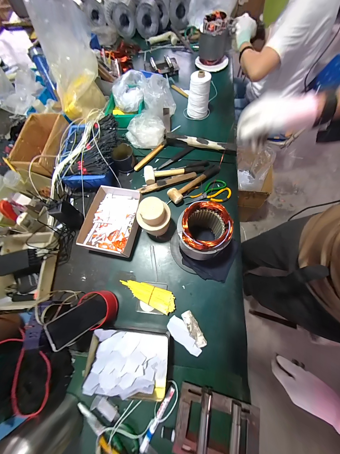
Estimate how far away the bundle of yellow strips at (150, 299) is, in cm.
51.7
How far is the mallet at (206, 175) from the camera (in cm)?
65.0
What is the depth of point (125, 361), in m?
0.41
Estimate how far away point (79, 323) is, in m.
0.45
